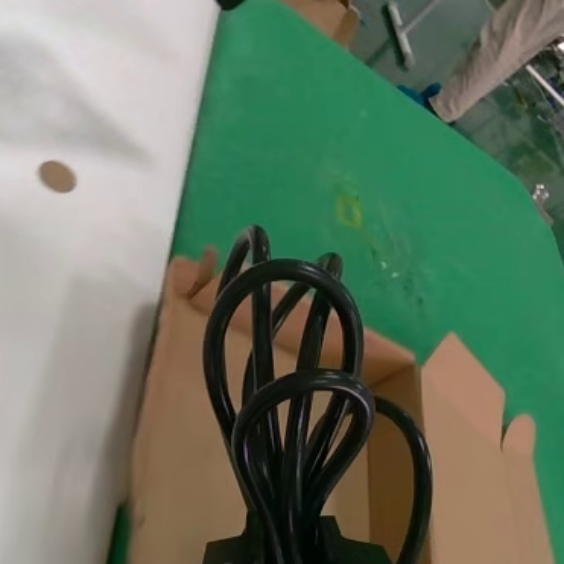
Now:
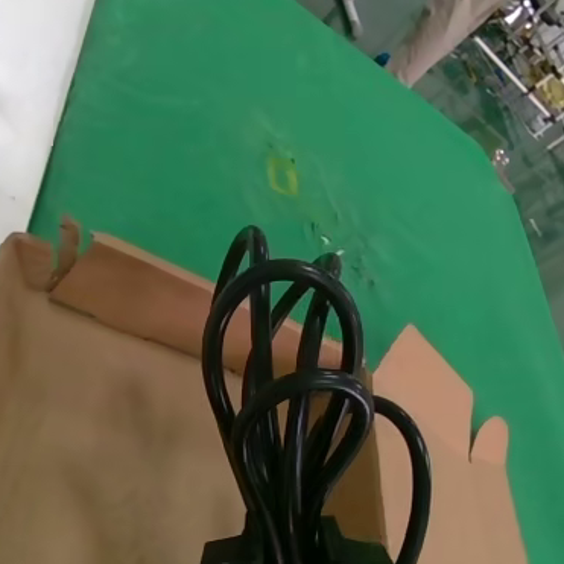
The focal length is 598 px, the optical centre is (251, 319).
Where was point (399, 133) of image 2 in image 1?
[447, 172]
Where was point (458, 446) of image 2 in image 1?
[491, 438]
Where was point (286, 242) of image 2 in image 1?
[351, 265]
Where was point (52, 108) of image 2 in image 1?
[181, 162]
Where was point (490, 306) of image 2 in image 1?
[524, 323]
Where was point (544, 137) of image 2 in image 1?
out of view
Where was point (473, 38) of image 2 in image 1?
[525, 67]
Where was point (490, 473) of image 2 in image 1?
[518, 461]
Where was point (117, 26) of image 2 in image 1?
[223, 94]
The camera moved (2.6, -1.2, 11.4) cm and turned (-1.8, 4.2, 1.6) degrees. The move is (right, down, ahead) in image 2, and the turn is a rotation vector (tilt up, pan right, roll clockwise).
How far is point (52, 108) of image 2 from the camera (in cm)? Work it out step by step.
Match in image 1: (181, 162)
Lens distortion: small
Corrected for the turn = (181, 162) rotated by (1.8, -4.2, -1.6) degrees = (131, 142)
Shift in x = 131 - 52 = 79 px
Pixels from centre = 131 - 251 = -120 px
Depth = (focal length * move right - pixels from centre * move ahead) / shift = (598 * 2.6 - (-120) * 11.4) / 79 = (1554.8 - (-1368)) / 79 = 2922.8 / 79 = 37.0 cm
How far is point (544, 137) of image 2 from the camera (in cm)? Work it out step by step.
Match in image 1: out of view, so can't triangulate
Depth ≈ 432.8 cm
